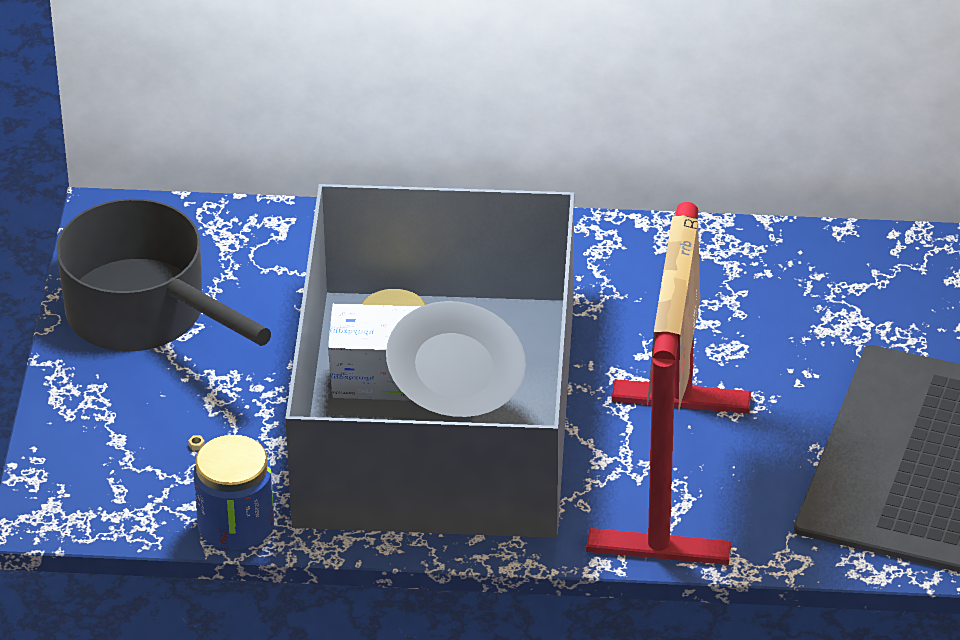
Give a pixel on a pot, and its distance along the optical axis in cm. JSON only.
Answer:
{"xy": [138, 277], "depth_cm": 485.5}

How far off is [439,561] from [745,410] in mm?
424

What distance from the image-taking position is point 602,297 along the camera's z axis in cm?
482.6

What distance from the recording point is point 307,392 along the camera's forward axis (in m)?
4.630

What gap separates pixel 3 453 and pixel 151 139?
2.705 ft

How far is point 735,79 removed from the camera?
4.867m

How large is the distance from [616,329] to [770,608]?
77.9cm

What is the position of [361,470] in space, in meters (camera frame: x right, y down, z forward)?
(-0.132, 0.167, 4.475)

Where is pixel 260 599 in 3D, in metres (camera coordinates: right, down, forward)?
(-0.297, 0.378, 5.447)

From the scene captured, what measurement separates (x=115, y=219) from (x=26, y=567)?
0.507 m

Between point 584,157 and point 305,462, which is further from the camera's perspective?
point 584,157

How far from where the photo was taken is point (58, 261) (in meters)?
4.746

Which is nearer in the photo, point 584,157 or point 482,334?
point 482,334

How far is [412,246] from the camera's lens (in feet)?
15.666

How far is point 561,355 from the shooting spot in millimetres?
4500

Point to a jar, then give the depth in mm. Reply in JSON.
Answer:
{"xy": [233, 492], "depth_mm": 4455}

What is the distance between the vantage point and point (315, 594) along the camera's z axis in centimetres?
545.3

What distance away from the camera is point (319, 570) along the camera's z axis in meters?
4.500
